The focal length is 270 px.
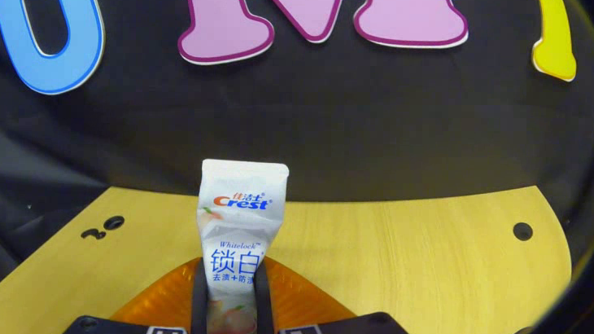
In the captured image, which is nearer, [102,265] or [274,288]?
[274,288]

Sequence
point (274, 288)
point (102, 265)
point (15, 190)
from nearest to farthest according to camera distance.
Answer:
point (274, 288) → point (102, 265) → point (15, 190)

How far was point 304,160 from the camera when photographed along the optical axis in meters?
0.43

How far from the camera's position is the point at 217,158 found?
1.448ft

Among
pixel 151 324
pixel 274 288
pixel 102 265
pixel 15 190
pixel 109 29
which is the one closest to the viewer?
pixel 151 324

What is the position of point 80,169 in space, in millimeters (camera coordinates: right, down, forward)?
(-547, 19, 509)

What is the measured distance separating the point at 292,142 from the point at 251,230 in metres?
0.28

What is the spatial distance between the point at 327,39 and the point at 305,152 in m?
0.20

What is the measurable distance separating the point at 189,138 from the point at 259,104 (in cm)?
14.6

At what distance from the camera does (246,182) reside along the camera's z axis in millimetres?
135

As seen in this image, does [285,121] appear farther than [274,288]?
Yes

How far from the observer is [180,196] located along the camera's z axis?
564 millimetres

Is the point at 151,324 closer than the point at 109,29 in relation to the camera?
Yes

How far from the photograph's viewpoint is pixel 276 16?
0.26m

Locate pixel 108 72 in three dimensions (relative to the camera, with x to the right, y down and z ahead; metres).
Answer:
(-0.281, -0.165, 0.300)

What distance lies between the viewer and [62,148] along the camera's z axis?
0.44 m

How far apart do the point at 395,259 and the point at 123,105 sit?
0.53m

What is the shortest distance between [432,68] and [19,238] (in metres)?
1.18

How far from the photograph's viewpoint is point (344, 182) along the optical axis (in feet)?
1.53

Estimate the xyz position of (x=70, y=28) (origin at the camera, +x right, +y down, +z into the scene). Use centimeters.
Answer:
(-32.2, -23.5, 22.7)

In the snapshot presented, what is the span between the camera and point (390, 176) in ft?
1.47

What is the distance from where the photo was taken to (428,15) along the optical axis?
0.803ft

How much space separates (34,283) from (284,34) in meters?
0.67
